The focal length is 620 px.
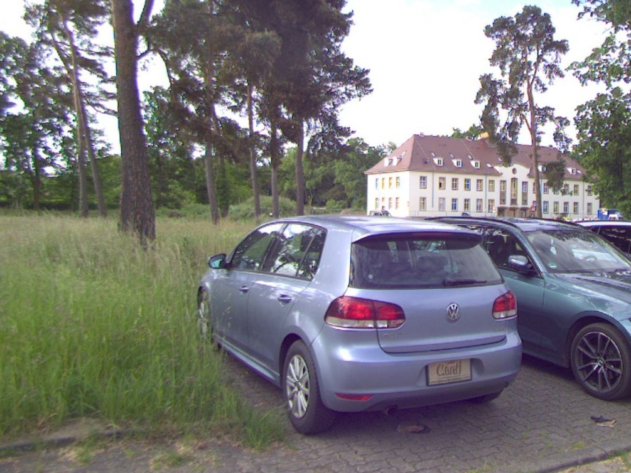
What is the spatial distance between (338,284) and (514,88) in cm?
6064

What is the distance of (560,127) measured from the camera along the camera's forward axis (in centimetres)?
5851

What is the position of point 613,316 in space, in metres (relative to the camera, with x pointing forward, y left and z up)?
(4.92, -2.49, -0.65)

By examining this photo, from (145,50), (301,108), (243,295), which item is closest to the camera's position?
(243,295)

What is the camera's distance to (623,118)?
70.1 meters

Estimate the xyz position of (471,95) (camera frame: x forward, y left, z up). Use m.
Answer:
(58.65, -15.28, 13.24)

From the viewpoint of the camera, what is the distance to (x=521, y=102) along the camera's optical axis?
199ft

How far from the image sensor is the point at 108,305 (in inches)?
216

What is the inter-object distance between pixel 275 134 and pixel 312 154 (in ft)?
143

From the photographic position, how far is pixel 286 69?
33.5ft

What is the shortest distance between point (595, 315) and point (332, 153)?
4649cm

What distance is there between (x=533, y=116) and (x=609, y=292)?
2351 inches

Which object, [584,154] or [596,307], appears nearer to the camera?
[596,307]

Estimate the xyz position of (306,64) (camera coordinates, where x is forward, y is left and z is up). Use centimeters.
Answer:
(1026, 14, 273)

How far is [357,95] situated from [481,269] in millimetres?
47106

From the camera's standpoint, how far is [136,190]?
1366cm

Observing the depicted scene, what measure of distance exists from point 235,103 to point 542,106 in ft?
97.1

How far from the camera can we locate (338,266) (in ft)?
13.8

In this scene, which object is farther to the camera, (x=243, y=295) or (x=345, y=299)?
(x=243, y=295)

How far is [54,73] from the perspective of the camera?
171 feet

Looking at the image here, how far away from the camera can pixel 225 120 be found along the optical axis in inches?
2140

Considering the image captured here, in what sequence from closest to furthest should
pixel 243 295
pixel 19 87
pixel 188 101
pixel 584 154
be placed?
pixel 243 295
pixel 19 87
pixel 188 101
pixel 584 154

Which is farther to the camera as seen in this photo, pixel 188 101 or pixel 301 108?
pixel 188 101
